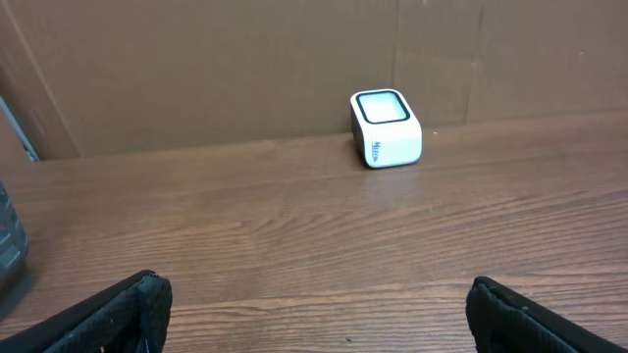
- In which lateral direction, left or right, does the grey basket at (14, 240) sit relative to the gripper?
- left
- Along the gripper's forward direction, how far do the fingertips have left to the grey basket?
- 17.5 cm
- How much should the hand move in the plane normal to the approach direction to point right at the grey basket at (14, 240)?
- left: 29.1 cm and down: 11.7 cm
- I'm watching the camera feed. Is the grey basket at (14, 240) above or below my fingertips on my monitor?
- above
